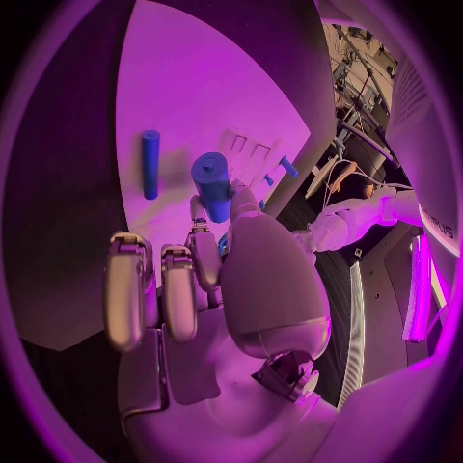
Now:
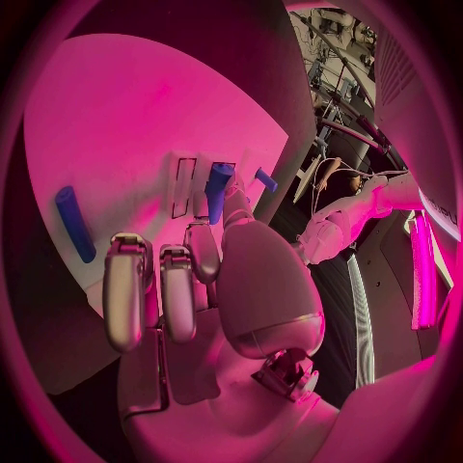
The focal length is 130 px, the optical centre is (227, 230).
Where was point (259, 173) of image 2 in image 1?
[283, 160]
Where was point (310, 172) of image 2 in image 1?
[325, 170]
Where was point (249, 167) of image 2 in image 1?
[276, 153]
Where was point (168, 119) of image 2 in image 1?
[232, 102]
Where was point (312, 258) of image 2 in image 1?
[318, 245]
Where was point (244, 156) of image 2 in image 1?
[275, 143]
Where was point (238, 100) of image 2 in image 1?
[278, 98]
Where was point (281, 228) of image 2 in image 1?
[291, 221]
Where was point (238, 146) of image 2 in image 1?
[272, 134]
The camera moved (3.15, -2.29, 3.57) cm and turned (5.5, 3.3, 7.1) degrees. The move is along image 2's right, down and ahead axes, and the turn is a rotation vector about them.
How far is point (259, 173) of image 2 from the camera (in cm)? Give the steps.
In image 1: (283, 160)
Lens distortion: too large to triangulate
Depth by eye ≈ 22.5 cm
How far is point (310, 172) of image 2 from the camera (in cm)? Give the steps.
In image 1: (325, 170)
Lens distortion: too large to triangulate
Depth by eye ≈ 131.2 cm
